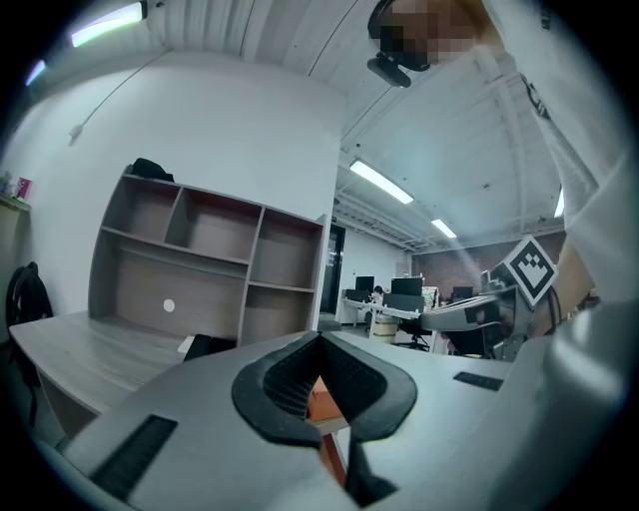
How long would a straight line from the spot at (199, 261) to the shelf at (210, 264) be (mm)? Approx. 47 mm
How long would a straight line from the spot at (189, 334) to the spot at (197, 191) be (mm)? Approx. 559 mm
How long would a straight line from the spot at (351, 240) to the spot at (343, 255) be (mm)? Approx. 553 mm
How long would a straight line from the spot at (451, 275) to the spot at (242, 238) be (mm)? Approx. 5634 mm
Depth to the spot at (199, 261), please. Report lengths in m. Approx. 0.50 m
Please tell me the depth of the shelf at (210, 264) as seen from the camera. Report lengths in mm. Approx. 523 mm
